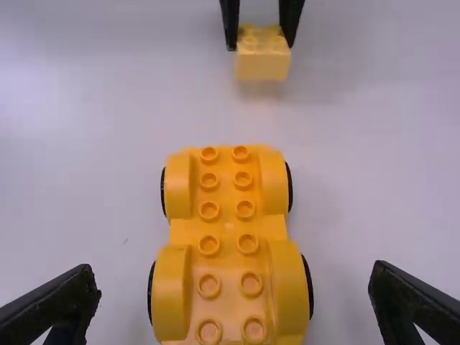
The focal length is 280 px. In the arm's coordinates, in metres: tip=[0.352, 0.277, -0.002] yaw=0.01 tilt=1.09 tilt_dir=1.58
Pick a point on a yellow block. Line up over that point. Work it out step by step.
Yellow block: at (263, 64)
Spot straight below the gripper: (233, 291)
Offset right in the image ≈ 0.019 m
Offset up in the image ≈ 0.129 m
Image right, in the arm's axes = (cos(yaw), sin(yaw)) = (cos(0.01), sin(0.01)) = (1.000, 0.010)
Image up, in the arm's axes = (-sin(yaw), cos(yaw)) = (-0.010, 1.000)
Move = offset right × image right + offset up × image up = 0.019 × (1.000, 0.010) + 0.129 × (-0.010, 1.000) = (0.018, 0.129) m
Goal = tip + move = (0.352, 0.277) + (0.018, 0.129) = (0.370, 0.406) m
Distance to move = √(0.018² + 0.129²) = 0.130 m
Lined up already (within 0.02 m)? 0.130 ≥ 0.02, so no
